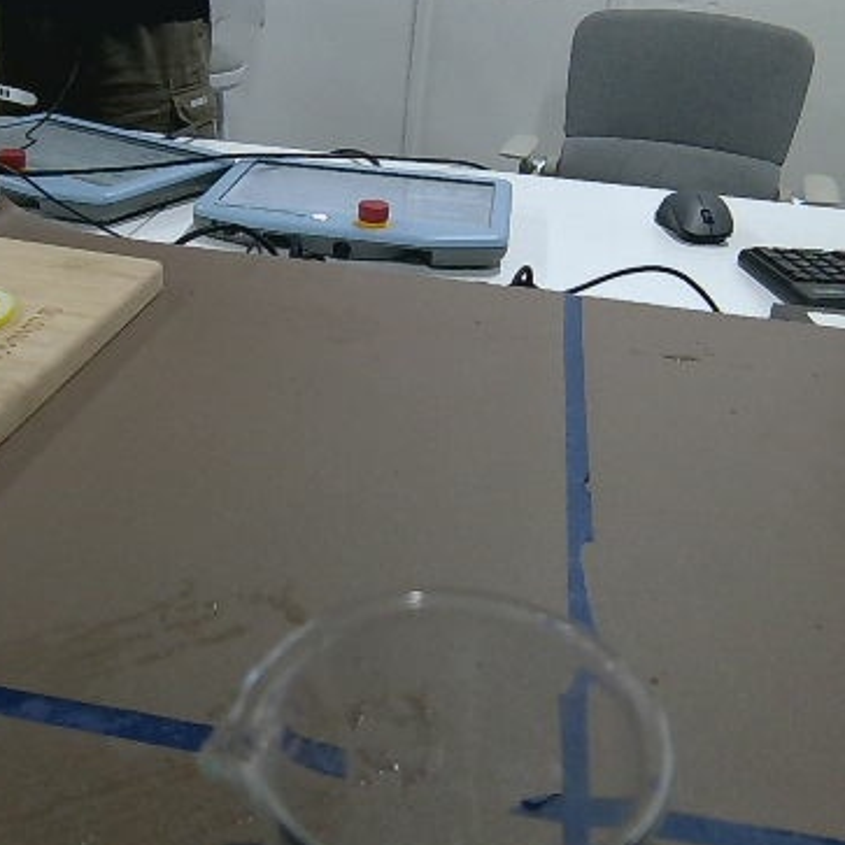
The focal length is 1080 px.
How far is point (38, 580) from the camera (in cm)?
36.2
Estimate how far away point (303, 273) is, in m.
0.65
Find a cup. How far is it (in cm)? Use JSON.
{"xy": [431, 734], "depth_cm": 30.1}
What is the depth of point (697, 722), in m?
0.32
